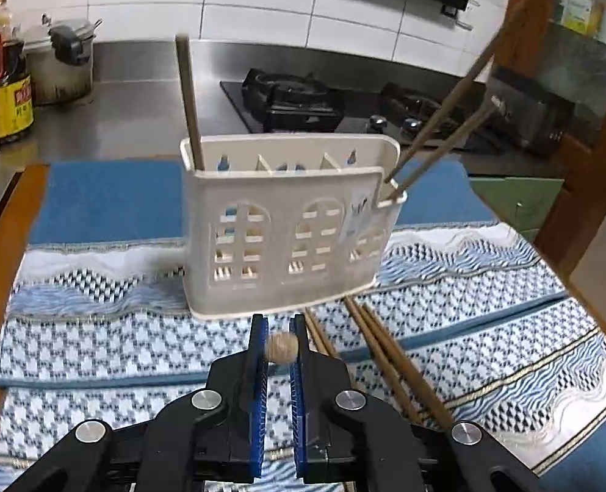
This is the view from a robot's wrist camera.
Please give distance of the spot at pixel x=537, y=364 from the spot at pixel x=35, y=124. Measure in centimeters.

around 93.4 cm

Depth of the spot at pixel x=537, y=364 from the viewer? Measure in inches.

around 13.4 in

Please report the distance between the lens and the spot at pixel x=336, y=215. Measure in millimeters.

around 294 mm

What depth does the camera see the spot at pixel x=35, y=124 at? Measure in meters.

around 0.607 m

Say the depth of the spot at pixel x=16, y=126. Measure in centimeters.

around 53.1 cm

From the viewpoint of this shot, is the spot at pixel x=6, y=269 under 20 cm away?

no

